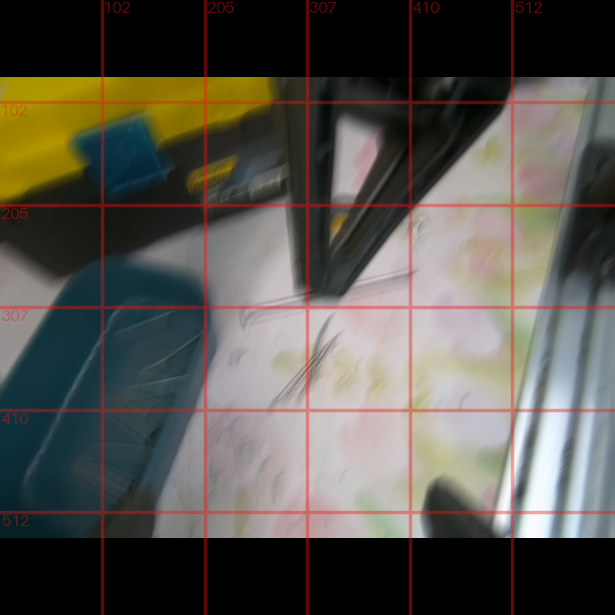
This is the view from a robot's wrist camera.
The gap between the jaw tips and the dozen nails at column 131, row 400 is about 29 cm.
